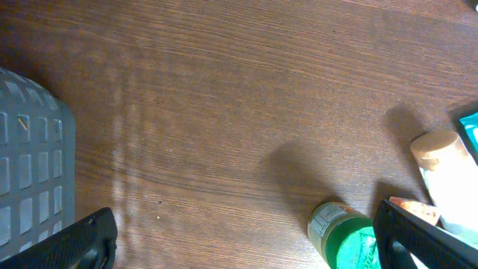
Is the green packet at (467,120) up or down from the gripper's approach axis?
down
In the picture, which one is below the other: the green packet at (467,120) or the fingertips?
the fingertips
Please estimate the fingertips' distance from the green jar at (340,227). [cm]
about 18.4 cm
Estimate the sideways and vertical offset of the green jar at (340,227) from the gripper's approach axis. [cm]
10.0 cm to the right, 11.4 cm down
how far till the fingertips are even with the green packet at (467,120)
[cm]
about 21.0 cm
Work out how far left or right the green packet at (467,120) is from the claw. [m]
0.287 m to the right
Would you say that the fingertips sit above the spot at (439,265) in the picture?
yes
